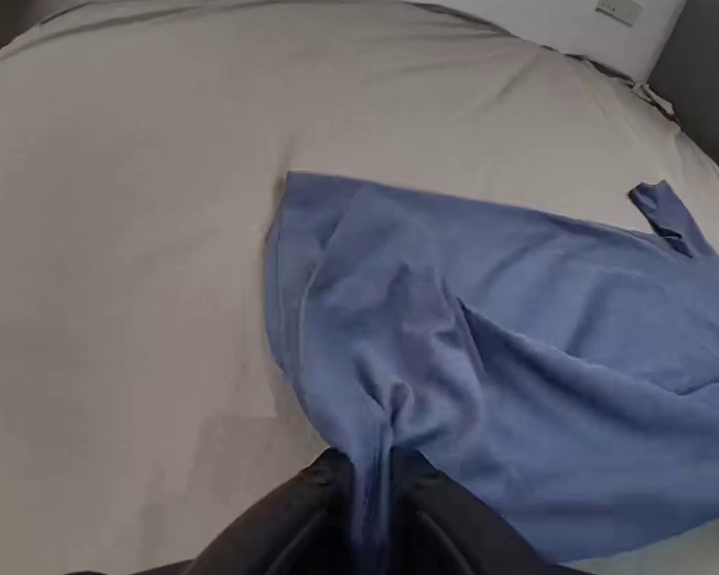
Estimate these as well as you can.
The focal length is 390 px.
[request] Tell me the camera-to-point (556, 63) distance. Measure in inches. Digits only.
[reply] 35.7
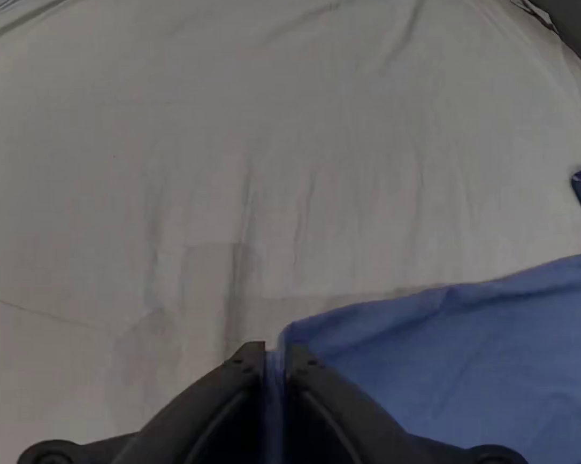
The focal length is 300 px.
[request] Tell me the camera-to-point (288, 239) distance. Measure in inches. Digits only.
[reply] 8.6
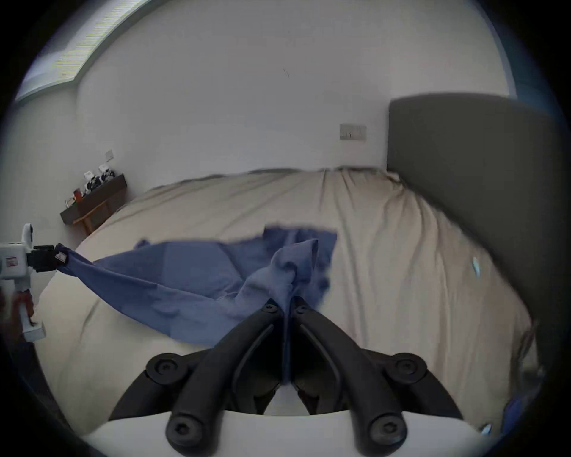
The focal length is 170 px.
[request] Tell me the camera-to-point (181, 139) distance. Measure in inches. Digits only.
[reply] 38.0
